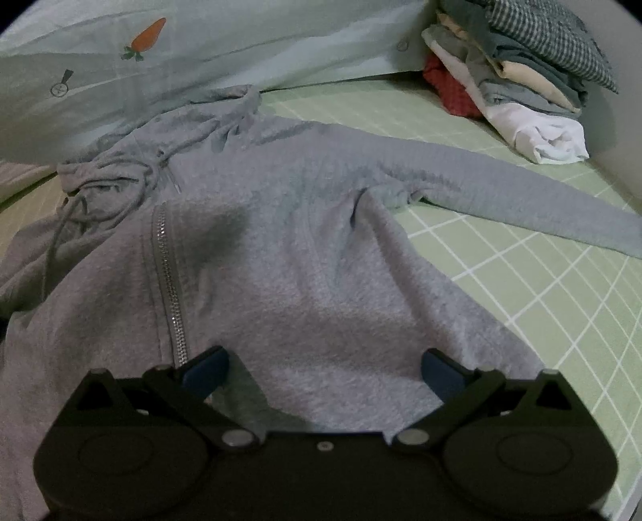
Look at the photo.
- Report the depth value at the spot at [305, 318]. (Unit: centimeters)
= 15.9
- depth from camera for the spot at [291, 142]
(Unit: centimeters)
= 26.6
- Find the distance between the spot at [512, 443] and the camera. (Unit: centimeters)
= 4.6
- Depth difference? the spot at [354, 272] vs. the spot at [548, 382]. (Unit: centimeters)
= 11.1
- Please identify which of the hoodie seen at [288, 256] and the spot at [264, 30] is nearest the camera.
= hoodie seen at [288, 256]
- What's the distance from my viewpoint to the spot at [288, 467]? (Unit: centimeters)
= 4.7
